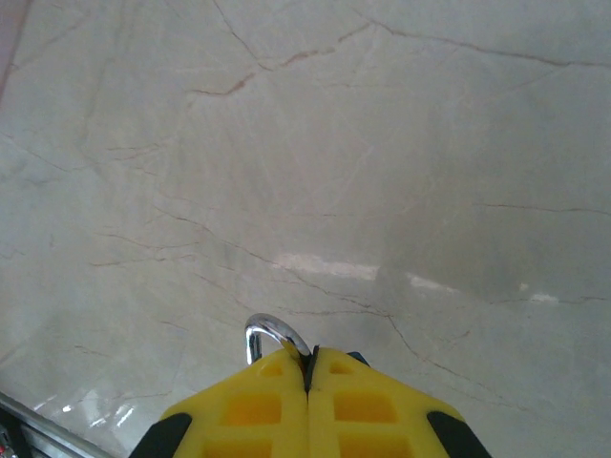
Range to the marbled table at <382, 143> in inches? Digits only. 4.1
